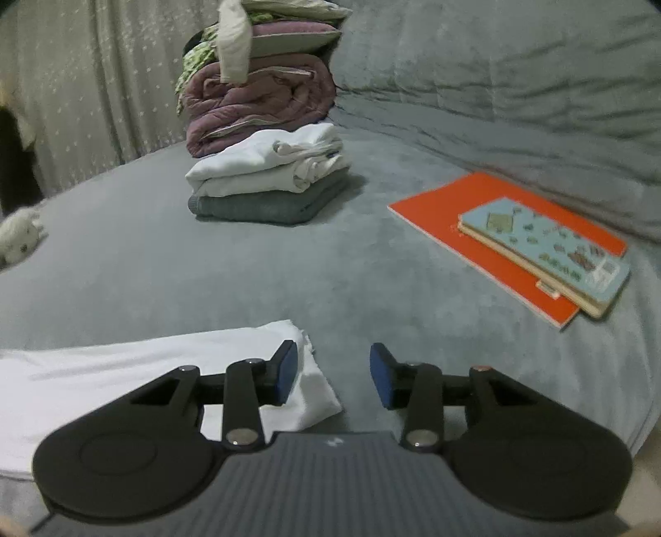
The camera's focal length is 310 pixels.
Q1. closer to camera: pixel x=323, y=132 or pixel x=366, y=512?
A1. Pixel x=366, y=512.

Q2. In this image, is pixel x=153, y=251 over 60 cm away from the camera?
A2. No.

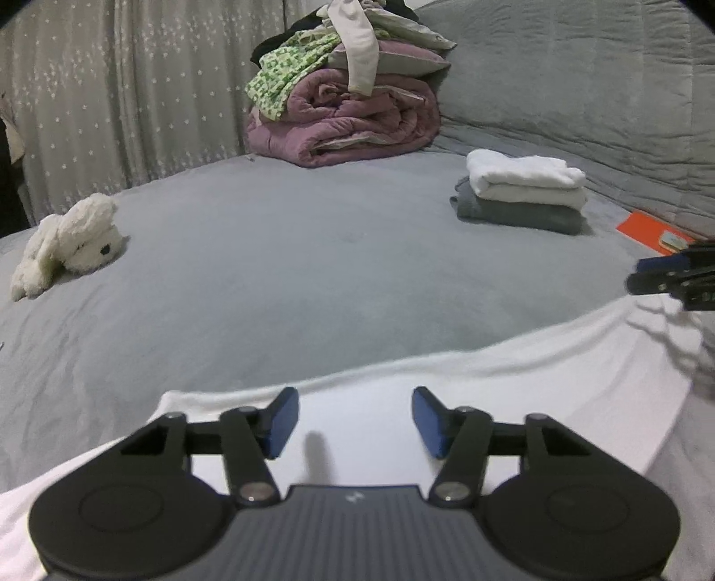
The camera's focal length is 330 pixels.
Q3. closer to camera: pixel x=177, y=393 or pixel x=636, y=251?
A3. Pixel x=177, y=393.

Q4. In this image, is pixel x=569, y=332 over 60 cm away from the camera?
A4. No.

